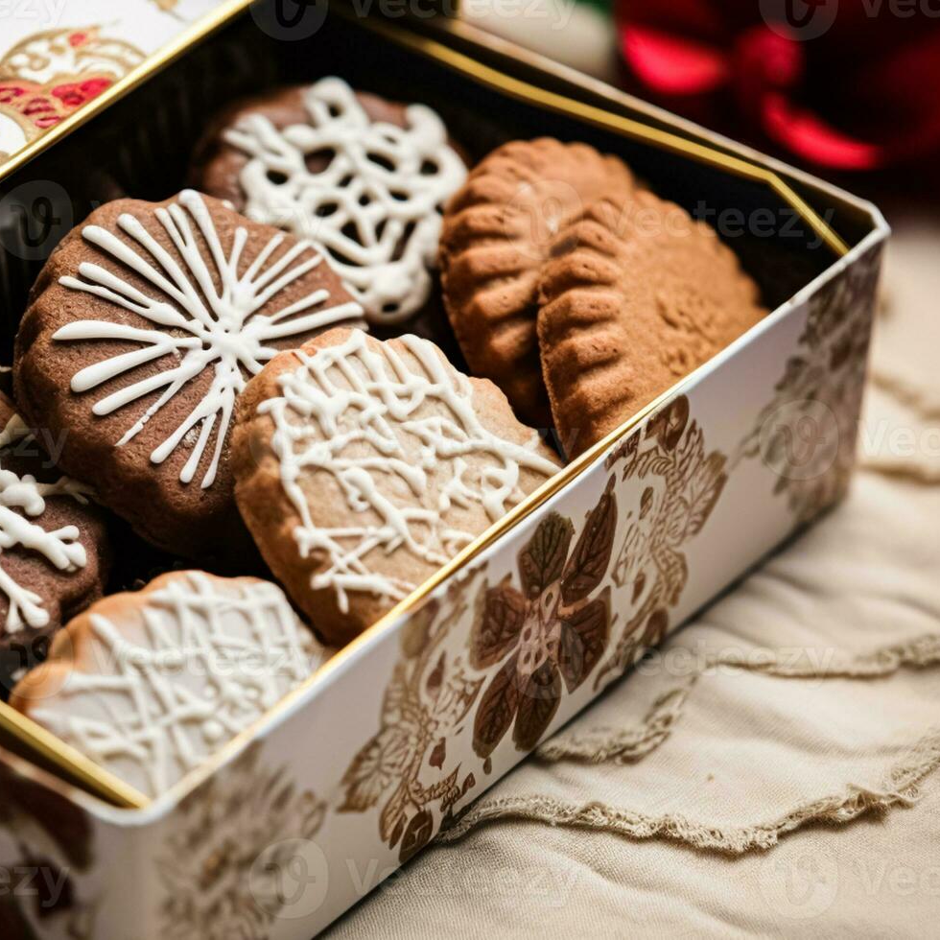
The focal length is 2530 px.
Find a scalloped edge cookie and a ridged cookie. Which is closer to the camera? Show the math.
Scalloped edge cookie: pixel (516, 255), depth ≈ 47.6 cm
Ridged cookie: pixel (373, 470), depth ≈ 42.9 cm
Depths: 42.9 < 47.6
Answer: ridged cookie
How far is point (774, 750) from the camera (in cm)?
45.7
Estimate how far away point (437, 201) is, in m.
0.500
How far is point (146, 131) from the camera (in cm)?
51.7
